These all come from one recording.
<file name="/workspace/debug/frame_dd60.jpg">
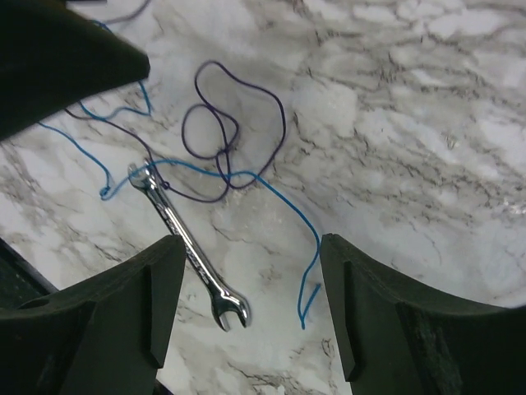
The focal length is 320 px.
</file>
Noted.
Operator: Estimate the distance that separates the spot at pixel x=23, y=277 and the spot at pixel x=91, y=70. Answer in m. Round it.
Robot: 0.29 metres
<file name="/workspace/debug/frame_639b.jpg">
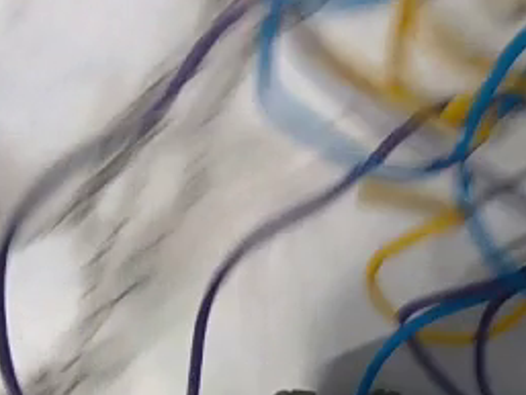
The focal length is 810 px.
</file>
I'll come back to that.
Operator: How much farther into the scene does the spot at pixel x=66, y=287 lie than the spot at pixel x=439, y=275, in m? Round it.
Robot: 0.04 metres, approximately.
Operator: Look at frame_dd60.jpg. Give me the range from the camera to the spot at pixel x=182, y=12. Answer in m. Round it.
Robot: I'd estimate 0.23 metres.
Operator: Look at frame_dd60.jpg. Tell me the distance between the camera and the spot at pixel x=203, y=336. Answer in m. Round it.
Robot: 0.25 metres or so.
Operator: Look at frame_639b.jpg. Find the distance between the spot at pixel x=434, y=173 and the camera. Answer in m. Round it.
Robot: It's about 0.13 metres away.
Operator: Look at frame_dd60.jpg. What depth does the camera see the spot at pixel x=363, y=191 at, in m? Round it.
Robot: Maybe 0.20 metres.
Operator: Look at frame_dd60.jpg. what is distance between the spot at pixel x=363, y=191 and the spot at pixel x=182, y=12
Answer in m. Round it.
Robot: Around 0.18 metres, point to point.
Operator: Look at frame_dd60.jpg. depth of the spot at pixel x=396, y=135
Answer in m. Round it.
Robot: About 0.19 metres.
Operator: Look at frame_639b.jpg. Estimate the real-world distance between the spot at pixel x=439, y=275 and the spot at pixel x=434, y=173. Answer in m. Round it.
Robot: Roughly 0.02 metres in a straight line.
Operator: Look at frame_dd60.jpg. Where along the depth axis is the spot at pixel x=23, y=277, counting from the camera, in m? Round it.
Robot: About 0.32 metres from the camera.
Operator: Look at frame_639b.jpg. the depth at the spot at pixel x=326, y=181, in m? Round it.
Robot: The depth is 0.14 metres.
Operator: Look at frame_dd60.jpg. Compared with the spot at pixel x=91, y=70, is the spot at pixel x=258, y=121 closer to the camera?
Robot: Nope.
